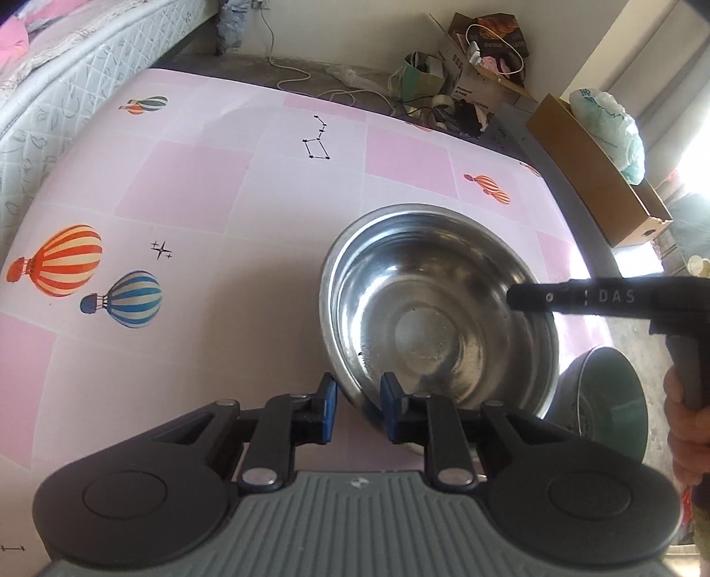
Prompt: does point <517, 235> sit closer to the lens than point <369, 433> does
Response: nope

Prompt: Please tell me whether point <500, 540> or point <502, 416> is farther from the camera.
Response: Point <502, 416> is the farther one.

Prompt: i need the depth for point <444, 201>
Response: That's 12.1 inches.

